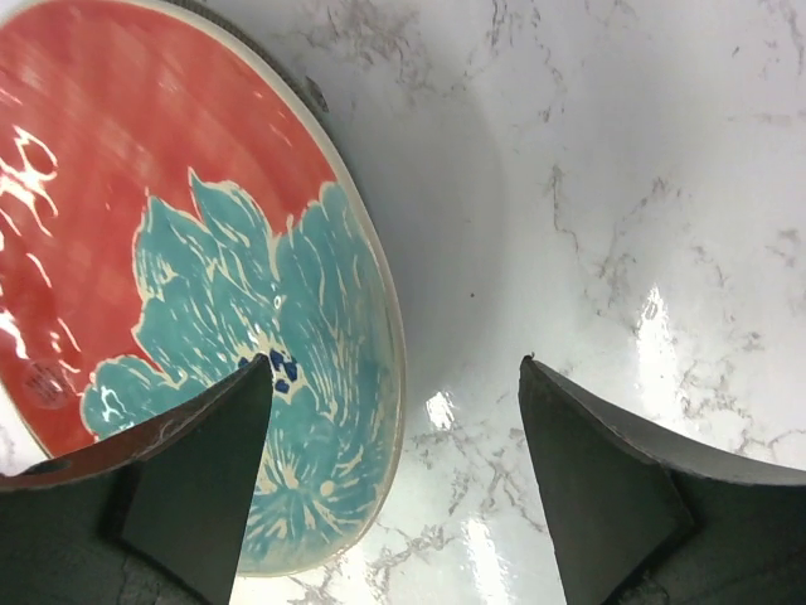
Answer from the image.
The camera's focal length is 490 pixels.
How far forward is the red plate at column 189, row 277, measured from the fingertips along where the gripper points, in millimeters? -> Approx. 46 millimeters.
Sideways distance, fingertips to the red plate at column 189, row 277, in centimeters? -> 7.7 centimeters left, more or less.
